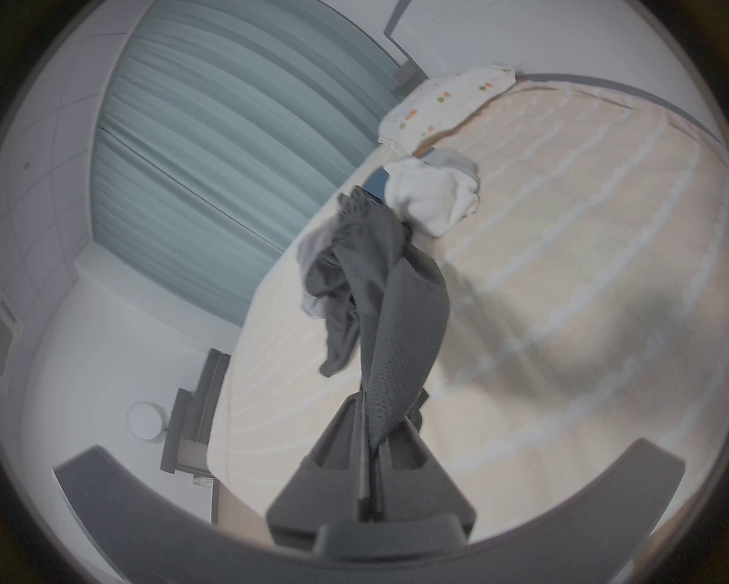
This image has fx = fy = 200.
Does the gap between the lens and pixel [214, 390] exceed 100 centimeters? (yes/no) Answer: Yes
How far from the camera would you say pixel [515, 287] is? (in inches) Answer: ~6.9 inches
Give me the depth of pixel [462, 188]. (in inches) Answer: ~10.4 inches
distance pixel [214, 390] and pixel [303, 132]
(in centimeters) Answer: ~282.4 centimeters
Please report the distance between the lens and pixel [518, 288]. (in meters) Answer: ~0.173 meters
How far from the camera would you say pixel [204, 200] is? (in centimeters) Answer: ~128.0 centimeters
